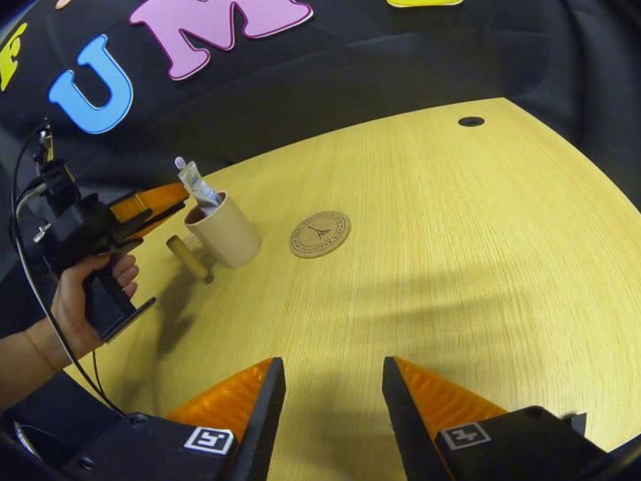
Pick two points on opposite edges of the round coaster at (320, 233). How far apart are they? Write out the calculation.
Actual size: about 8.9 cm
Opposite edges: (291, 248), (348, 220)
Size in the image = sqrt((348 - 291)^2 + (248 - 220)^2) = 64 px
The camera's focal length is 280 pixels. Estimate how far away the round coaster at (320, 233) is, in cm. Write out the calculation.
Distance = focal length * actual size / size in the image = 280 * 8.9 / 64 = 38.9 cm
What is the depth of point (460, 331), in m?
0.206
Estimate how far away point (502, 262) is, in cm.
23.5
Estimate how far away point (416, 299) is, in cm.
24.9
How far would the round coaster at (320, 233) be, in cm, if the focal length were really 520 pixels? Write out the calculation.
Distance = focal length * actual size / size in the image = 520 * 8.9 / 64 = 72.3 cm
